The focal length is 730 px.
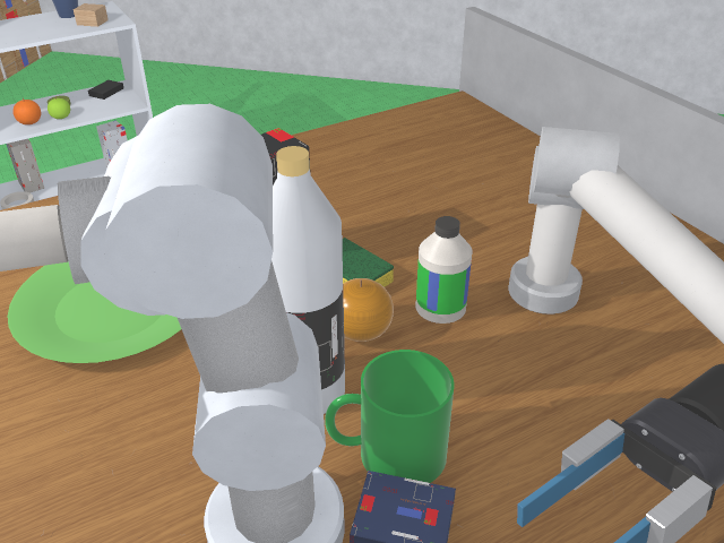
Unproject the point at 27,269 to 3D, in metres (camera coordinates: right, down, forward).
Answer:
(-0.487, -0.002, 1.050)

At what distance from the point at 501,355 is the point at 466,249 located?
0.138 m

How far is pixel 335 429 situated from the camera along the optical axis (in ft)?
2.466

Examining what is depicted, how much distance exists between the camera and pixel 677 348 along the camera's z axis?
919mm

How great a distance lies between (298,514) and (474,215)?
64.0cm

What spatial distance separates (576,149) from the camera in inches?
29.78

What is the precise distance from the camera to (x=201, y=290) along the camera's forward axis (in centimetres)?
45.8

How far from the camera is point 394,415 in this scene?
0.688 meters

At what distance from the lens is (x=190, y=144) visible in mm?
452

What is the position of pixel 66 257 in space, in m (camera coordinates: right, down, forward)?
(-0.218, -0.010, 0.532)

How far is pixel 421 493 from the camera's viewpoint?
2.351 ft

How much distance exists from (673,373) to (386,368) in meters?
0.366

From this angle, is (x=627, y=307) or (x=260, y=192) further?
(x=627, y=307)

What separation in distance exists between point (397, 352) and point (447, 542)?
0.189 m

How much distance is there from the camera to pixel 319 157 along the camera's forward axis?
1315 millimetres

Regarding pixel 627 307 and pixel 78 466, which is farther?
pixel 627 307

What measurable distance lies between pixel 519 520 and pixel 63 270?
73.3 cm

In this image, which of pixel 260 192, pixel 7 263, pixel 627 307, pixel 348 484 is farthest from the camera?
pixel 627 307

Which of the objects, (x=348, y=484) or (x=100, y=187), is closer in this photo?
(x=100, y=187)

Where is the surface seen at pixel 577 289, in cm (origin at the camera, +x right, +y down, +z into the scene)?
(28.0, 2.3, 96.2)

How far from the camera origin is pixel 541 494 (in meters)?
0.574

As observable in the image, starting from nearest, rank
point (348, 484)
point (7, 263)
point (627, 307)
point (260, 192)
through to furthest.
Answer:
point (260, 192), point (7, 263), point (348, 484), point (627, 307)

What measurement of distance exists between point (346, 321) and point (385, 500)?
0.794 feet
